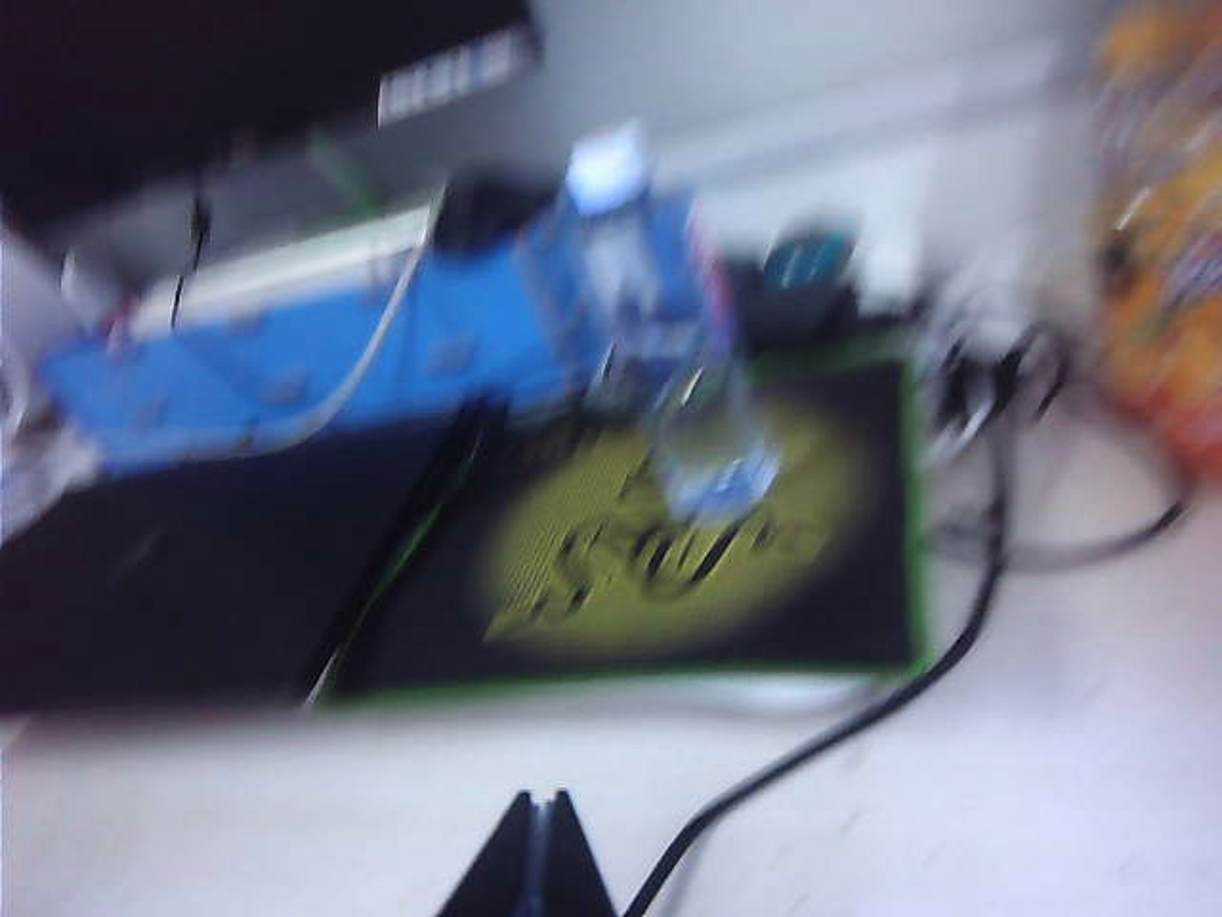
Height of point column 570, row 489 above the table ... 58 mm
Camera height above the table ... 312 mm
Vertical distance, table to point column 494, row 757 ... 0 mm
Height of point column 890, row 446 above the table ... 67 mm
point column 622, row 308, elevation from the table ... 177 mm
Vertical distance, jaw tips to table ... 237 mm
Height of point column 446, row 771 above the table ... 0 mm
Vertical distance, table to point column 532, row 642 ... 61 mm
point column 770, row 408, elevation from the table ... 64 mm
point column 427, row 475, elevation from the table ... 80 mm
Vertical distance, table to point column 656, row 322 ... 168 mm
